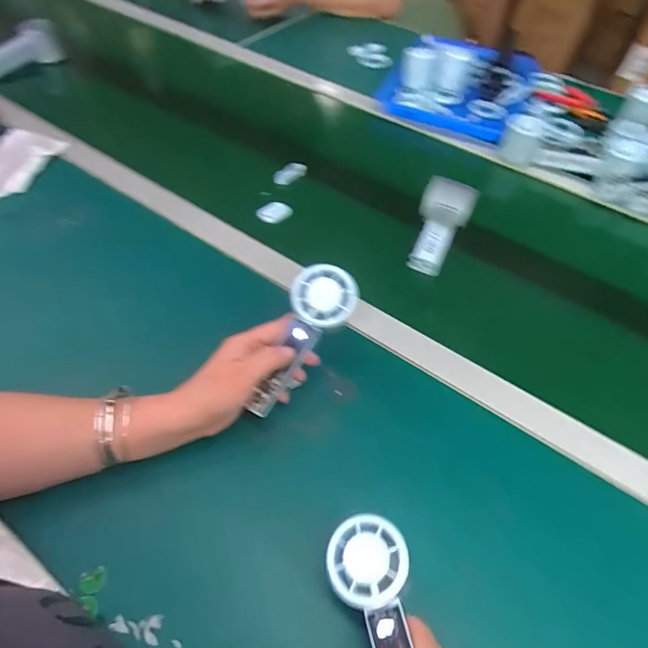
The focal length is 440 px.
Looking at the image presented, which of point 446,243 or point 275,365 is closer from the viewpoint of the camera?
point 275,365

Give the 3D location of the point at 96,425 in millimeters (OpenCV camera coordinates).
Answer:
(-192, 86, 368)

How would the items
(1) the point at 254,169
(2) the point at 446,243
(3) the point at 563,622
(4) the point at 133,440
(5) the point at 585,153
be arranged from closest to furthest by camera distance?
(4) the point at 133,440, (3) the point at 563,622, (2) the point at 446,243, (5) the point at 585,153, (1) the point at 254,169

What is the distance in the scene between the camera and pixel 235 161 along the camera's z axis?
105.9 cm

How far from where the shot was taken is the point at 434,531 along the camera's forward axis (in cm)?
51.3

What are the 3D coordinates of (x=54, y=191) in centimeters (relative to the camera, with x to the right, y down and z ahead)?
(-37.0, -18.2, 60.1)

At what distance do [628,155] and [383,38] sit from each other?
676mm

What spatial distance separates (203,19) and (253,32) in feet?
0.515

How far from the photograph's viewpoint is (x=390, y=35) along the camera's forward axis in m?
1.064

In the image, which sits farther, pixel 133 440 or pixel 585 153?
pixel 585 153

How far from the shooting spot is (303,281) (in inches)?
15.76

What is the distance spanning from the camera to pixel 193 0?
1000 millimetres

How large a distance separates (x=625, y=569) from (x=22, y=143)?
94.7 cm

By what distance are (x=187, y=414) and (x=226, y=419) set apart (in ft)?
0.117

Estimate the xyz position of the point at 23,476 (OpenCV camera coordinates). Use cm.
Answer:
(-24.4, 12.4, 35.5)

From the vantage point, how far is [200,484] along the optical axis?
1.328ft

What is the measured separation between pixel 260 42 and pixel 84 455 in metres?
0.969

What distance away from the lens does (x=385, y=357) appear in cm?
47.7

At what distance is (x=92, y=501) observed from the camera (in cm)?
38.3

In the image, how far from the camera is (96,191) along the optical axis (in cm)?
60.9

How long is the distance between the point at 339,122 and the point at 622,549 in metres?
0.831

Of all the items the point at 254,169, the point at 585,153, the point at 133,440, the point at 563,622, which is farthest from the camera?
the point at 254,169

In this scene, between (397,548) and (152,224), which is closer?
(397,548)
